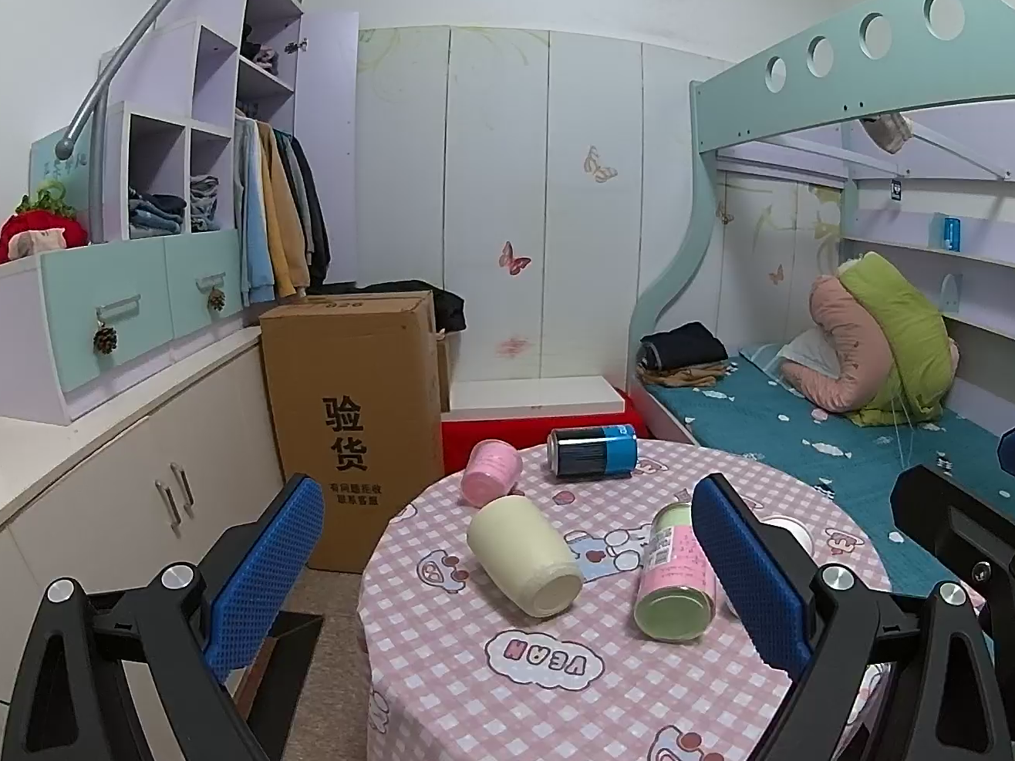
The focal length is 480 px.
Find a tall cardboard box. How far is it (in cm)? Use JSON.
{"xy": [350, 365], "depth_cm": 114.2}
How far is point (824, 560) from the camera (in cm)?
38.2
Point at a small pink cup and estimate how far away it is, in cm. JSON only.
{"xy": [496, 466], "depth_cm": 54.4}
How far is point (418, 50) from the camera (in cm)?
159.2
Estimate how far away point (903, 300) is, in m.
1.243
